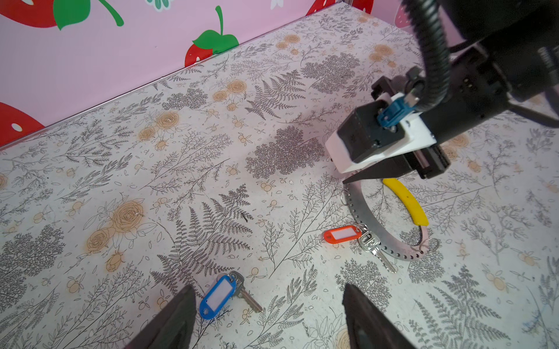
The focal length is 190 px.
fingertip-to-red-tagged key located at (348, 233) distance = 19 cm
forward end effector travel left to the blue-tagged key located at (222, 291) = 9 cm
the blue-tagged key located at (222, 291) sideways distance from gripper = left by 5 cm
